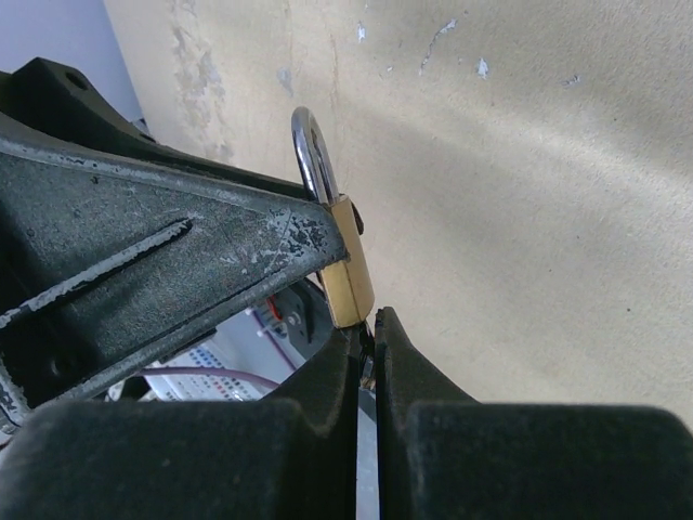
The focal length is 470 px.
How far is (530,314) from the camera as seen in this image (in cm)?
22.1

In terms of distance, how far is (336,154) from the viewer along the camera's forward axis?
0.948 feet

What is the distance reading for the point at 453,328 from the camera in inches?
11.00

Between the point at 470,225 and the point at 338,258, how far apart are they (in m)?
0.13

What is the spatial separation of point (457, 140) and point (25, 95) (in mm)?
161

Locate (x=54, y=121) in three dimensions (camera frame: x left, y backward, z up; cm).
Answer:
(9.4, -15.8, 4.5)

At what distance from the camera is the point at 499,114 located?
182mm

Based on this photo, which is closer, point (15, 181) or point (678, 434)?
point (678, 434)

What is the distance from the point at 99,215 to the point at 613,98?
15.2cm

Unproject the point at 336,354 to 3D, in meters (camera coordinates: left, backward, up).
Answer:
(0.002, -0.102, -0.020)

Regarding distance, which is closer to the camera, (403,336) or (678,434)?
(678,434)

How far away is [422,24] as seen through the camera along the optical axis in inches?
7.54

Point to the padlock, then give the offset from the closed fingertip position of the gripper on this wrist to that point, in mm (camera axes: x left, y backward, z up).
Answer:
[350,271], offset (6, 29, 15)

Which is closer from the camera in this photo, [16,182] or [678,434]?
[678,434]

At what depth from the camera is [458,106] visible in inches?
7.74

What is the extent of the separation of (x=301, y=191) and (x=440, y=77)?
3.63 inches

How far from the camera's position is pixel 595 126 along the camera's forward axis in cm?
15.4

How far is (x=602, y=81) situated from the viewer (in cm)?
14.6

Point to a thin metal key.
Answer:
(368, 366)
